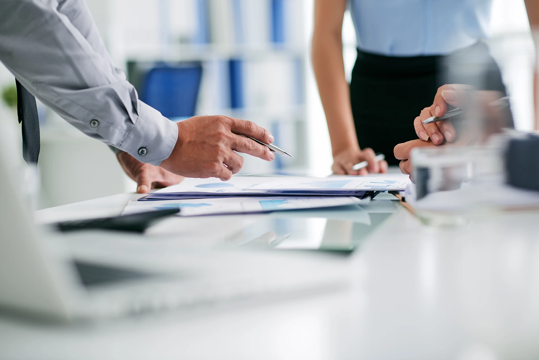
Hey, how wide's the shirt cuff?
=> around 2.9 in
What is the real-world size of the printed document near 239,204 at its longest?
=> around 11.9 in
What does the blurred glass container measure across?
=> around 3.2 in
